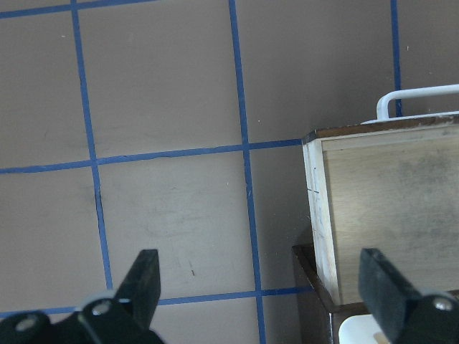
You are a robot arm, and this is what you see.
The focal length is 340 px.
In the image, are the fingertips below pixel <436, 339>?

Nope.

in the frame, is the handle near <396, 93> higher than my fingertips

Yep.

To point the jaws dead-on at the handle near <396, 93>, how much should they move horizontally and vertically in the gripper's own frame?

0.159 meters to the right; 0.079 meters up.

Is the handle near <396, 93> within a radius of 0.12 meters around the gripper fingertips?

Nope.

